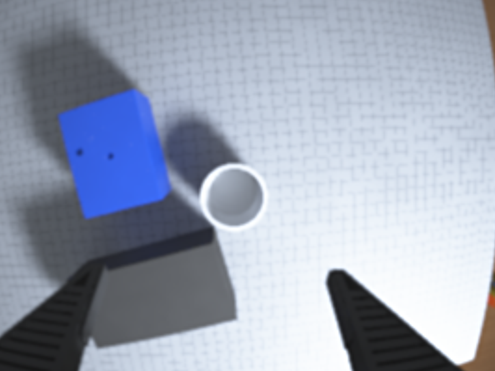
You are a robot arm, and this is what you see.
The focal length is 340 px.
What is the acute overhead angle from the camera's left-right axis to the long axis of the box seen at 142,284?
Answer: 16 degrees
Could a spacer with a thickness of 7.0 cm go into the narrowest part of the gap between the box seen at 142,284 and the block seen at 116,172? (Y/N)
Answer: N
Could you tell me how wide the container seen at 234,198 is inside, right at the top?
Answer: 5.2 cm
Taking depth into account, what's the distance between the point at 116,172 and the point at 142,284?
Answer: 9.6 cm
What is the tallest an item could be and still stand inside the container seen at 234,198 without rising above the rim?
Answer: 3.4 cm
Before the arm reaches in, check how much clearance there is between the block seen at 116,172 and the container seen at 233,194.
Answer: 3.0 cm
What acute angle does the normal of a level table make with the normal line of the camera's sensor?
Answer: 8 degrees
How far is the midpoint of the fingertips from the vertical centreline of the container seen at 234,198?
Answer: 1.4 cm
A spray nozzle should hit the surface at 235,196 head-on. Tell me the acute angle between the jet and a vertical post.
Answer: 0 degrees
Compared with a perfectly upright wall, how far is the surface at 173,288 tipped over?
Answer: 90 degrees
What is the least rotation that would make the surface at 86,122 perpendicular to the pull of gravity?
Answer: 0 degrees
